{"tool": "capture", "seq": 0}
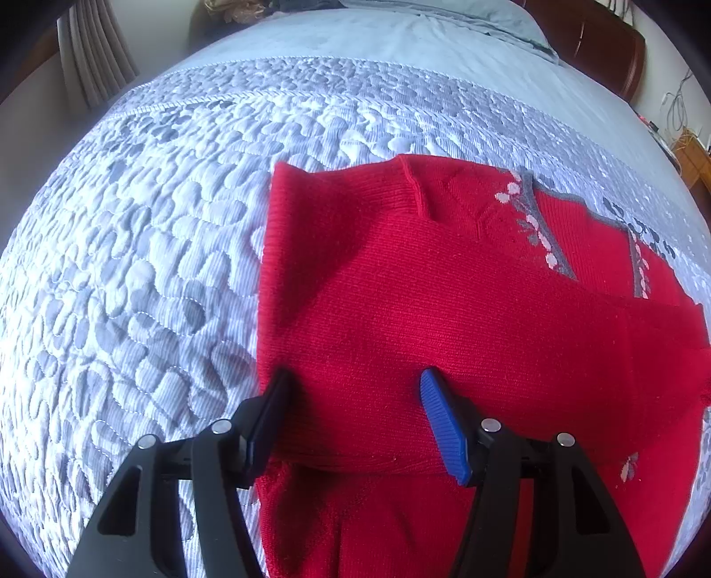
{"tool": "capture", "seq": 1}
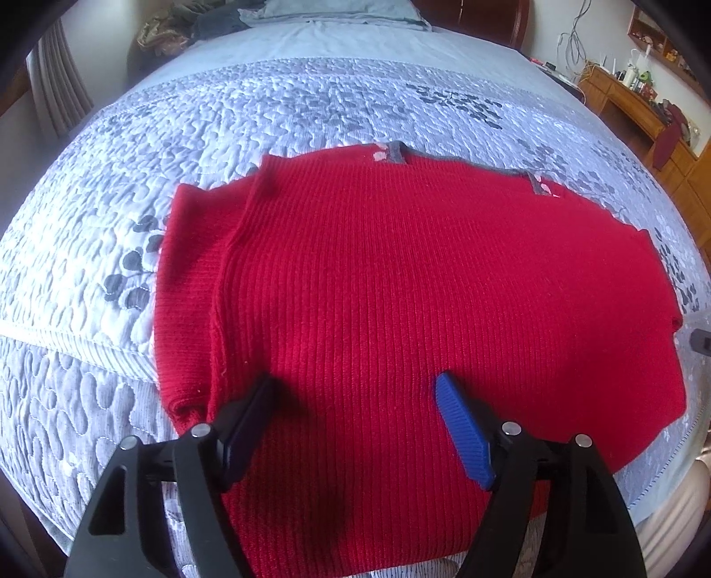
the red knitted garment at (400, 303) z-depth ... 13 centimeters
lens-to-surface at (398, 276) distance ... 14 centimeters
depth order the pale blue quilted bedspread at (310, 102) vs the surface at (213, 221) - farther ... The pale blue quilted bedspread at (310, 102)
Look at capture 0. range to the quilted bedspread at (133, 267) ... 12 centimeters
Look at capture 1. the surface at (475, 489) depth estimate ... 9 centimeters
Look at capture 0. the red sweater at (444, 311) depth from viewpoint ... 12 centimeters
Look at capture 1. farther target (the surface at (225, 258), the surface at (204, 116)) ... The surface at (204, 116)
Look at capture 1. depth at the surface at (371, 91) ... 33 centimeters
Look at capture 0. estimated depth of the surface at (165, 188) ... 15 centimeters
